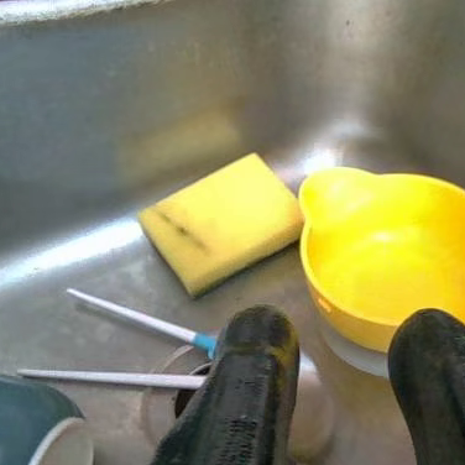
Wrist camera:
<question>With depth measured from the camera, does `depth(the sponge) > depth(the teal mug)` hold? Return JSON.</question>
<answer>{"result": "yes"}</answer>
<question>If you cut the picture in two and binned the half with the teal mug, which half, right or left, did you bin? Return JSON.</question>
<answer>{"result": "left"}</answer>
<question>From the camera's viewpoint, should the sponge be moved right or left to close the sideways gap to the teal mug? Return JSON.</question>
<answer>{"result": "left"}</answer>
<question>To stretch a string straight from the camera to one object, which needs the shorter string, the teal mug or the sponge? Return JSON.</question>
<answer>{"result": "the teal mug"}</answer>
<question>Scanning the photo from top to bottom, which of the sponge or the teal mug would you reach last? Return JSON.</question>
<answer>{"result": "the teal mug"}</answer>
